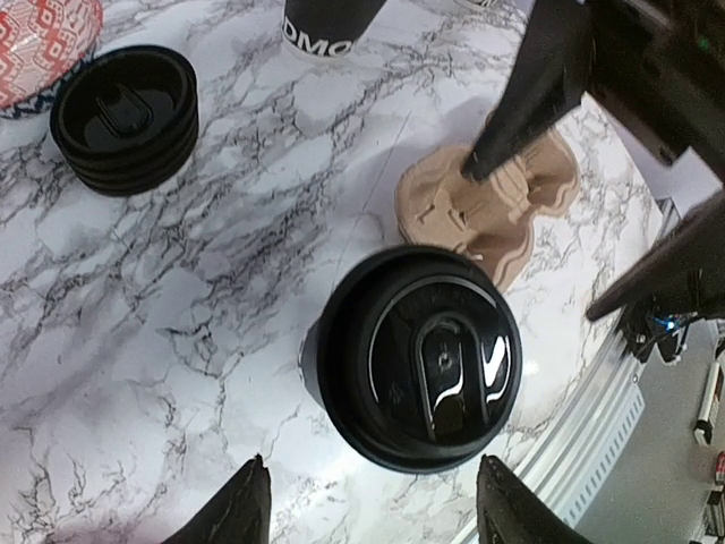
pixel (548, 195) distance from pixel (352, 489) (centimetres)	28
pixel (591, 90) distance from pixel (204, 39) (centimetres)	28
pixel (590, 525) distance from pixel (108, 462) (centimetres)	44
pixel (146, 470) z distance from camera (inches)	7
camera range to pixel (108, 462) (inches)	7
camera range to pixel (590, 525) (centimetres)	30
